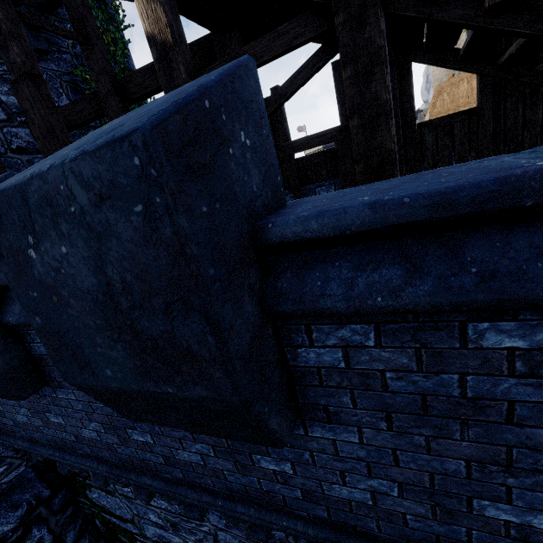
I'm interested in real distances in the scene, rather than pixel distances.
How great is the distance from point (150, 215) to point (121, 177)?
6.5 inches

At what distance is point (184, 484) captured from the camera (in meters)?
2.89

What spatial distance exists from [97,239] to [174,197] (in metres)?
0.45

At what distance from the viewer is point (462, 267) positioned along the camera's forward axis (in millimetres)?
1182

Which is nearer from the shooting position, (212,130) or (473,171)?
(212,130)

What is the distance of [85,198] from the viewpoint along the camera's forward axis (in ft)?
3.64

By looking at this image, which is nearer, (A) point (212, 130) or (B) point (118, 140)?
(B) point (118, 140)

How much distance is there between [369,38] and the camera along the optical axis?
225 cm

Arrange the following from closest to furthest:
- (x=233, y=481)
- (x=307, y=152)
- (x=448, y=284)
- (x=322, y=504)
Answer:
(x=448, y=284) → (x=322, y=504) → (x=233, y=481) → (x=307, y=152)

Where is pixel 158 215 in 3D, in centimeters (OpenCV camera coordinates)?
(-42, -21, 101)

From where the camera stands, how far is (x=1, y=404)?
3.96 meters

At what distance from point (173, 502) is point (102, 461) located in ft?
3.33

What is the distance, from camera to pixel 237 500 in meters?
2.61

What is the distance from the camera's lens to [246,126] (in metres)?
1.58

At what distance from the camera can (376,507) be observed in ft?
6.46

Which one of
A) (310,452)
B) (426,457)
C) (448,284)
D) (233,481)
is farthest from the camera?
(233,481)

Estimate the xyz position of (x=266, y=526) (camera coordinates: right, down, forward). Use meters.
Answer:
(-0.05, 2.52, 2.73)

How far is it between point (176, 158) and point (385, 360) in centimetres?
141

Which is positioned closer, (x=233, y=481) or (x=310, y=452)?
(x=310, y=452)

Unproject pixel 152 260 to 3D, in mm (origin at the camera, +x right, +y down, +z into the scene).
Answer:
(-477, -43, 1107)

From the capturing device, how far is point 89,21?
4.79m

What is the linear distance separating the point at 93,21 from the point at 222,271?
644cm

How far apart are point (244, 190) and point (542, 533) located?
2.54m
